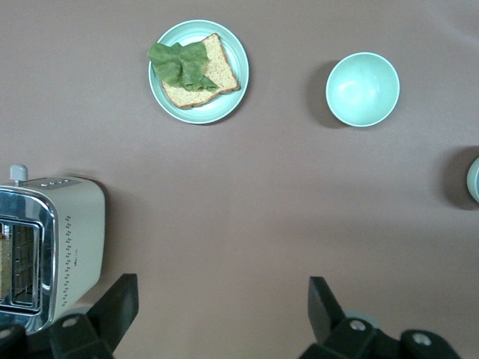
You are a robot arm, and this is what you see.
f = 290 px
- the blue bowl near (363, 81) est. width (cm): 13
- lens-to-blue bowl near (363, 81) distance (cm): 57
